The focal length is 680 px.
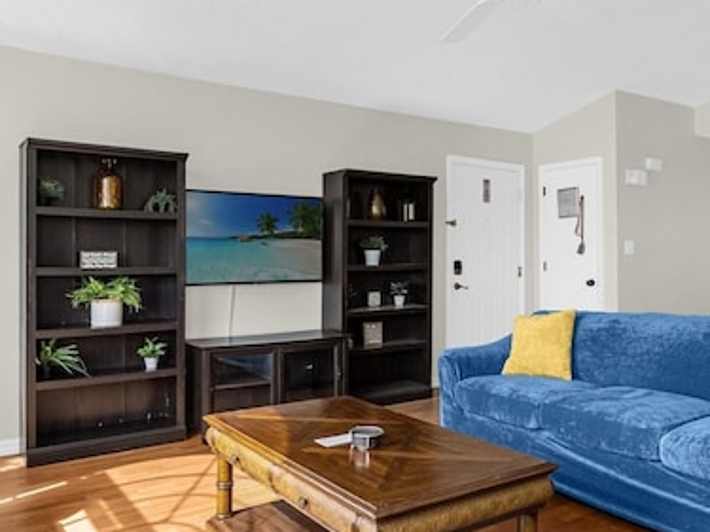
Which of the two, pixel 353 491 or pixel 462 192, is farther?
pixel 462 192

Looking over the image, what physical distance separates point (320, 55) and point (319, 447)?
306cm

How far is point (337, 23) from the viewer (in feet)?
14.2

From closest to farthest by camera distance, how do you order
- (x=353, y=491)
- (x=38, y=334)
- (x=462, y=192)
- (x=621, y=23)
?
(x=353, y=491)
(x=38, y=334)
(x=621, y=23)
(x=462, y=192)

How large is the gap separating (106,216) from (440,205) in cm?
284

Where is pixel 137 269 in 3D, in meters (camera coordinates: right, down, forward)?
(-1.32, 0.02, 4.21)

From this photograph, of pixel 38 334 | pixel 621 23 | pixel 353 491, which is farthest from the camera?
pixel 621 23

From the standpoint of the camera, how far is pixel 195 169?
477 centimetres

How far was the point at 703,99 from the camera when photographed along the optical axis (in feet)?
20.6

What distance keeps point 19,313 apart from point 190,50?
6.36ft

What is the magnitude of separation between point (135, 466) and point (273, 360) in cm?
111

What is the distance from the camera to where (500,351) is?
13.3ft

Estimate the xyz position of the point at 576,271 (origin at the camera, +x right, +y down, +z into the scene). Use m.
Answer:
(2.03, 0.05, 6.10)

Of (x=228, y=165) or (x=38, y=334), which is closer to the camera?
(x=38, y=334)

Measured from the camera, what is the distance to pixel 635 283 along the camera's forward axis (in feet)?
19.4

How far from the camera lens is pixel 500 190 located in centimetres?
630

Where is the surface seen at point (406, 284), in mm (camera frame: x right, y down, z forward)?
(438, 161, 5701)

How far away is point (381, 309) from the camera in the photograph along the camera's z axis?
5.30 m

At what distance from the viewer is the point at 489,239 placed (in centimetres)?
621

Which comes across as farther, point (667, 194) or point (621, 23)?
point (667, 194)

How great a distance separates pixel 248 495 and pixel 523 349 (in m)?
1.71

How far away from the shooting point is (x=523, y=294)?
21.0 ft

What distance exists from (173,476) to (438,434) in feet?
5.67
